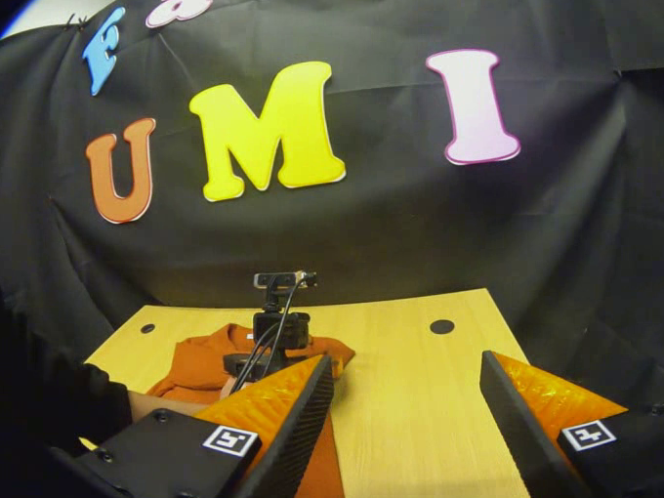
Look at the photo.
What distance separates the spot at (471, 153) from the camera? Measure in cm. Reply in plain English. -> It's roughly 61.8 cm from the lens.
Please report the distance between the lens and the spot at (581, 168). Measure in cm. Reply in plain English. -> It's about 57.0 cm away.
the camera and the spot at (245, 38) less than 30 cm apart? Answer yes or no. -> no
